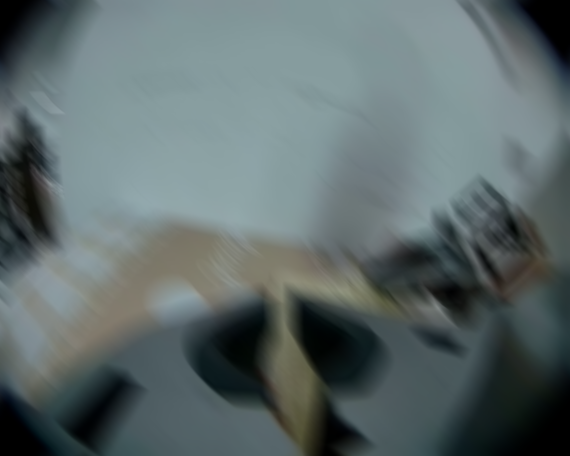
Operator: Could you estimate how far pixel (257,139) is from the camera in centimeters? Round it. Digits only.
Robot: 22
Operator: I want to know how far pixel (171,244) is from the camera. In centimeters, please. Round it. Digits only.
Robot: 20
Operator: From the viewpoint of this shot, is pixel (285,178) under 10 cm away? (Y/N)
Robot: N
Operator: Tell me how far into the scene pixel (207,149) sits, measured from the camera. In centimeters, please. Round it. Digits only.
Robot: 21
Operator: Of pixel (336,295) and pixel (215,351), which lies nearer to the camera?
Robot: pixel (215,351)
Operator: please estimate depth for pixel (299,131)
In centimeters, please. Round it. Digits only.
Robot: 21
